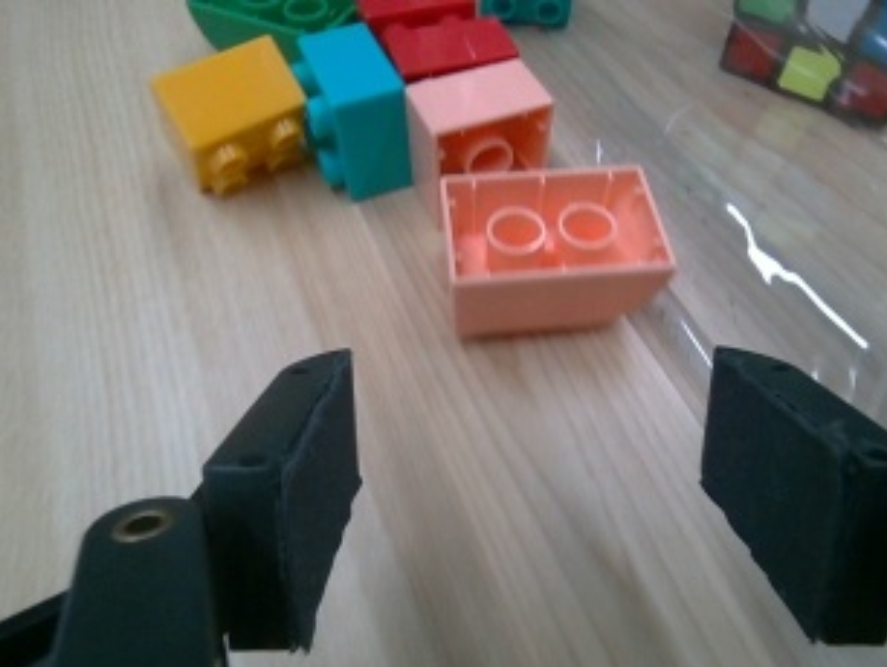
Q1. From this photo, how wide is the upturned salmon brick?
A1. approx. 47 mm

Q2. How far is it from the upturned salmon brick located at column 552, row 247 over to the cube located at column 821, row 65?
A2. approx. 117 mm

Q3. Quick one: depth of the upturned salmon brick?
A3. approx. 142 mm

